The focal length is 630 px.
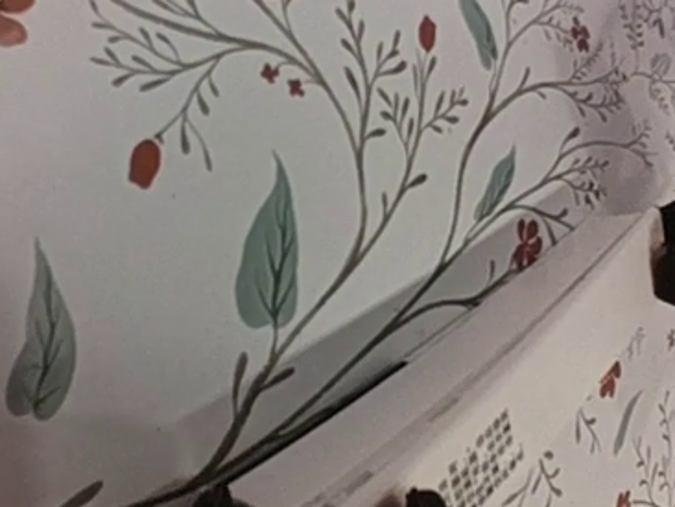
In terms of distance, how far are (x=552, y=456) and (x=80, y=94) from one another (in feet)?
0.55

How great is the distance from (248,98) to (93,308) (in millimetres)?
48

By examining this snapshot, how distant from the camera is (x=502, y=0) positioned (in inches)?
6.78

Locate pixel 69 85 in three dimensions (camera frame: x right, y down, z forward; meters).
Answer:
(-0.043, -0.026, 0.091)

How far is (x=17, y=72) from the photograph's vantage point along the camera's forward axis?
0.281 feet

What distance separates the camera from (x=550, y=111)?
18.6 cm

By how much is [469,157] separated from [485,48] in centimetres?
3.3

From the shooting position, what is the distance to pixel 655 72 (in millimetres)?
258

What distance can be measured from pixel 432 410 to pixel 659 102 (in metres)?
0.22

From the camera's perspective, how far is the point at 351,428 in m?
0.11

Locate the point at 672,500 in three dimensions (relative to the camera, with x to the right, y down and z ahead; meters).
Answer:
(0.165, 0.125, 0.267)

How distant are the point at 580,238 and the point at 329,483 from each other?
0.12 m

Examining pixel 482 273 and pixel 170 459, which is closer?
pixel 170 459

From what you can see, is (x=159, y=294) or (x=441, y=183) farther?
(x=441, y=183)

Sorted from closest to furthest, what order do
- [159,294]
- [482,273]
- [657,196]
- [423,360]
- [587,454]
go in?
[159,294], [423,360], [482,273], [587,454], [657,196]

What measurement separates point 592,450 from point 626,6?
0.18 m

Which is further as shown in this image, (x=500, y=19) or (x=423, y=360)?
(x=500, y=19)

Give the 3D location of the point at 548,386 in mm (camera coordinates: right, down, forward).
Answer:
(46, 29, 131)

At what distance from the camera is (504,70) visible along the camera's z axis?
0.17 metres

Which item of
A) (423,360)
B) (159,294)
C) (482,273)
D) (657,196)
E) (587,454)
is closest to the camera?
(159,294)

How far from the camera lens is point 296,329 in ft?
0.40

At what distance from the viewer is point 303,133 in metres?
0.12

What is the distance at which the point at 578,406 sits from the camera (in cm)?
14.1
